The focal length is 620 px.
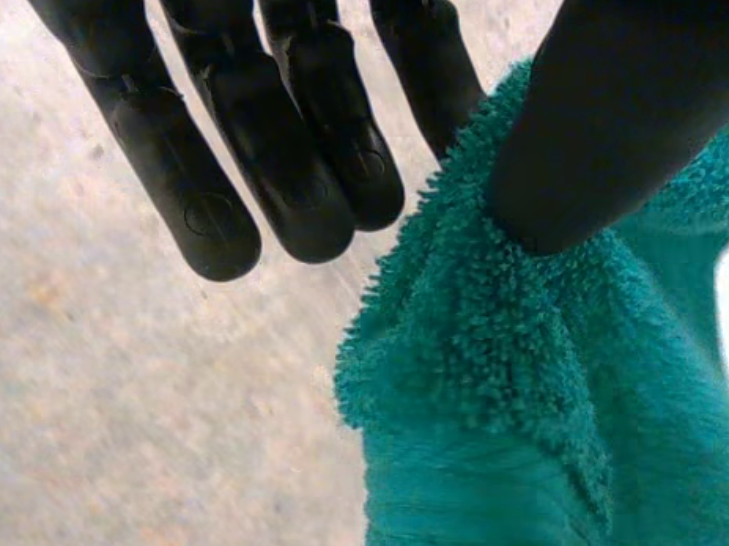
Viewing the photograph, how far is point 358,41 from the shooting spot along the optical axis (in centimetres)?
68.4

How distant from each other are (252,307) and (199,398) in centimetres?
10.4

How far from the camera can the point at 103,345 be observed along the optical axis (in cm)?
59.5

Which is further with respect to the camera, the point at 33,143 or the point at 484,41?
the point at 484,41

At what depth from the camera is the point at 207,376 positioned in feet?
2.035

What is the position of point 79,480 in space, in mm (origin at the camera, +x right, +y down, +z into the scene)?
(-265, 194, 584)

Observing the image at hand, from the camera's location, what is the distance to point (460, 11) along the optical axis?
722 mm

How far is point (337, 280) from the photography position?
0.663 metres

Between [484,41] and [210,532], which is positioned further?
[484,41]

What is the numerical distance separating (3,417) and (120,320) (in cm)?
13.0

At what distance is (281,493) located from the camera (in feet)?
2.084

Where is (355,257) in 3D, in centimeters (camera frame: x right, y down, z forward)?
(-1.0, -1.7, 67.0)

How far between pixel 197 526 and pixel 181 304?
0.716 feet

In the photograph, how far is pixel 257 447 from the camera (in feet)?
2.070

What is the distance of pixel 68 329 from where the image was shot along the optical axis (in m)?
0.587

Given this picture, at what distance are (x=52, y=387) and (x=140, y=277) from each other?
0.418 ft

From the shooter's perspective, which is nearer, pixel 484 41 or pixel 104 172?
pixel 104 172

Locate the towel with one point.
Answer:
(543, 405)
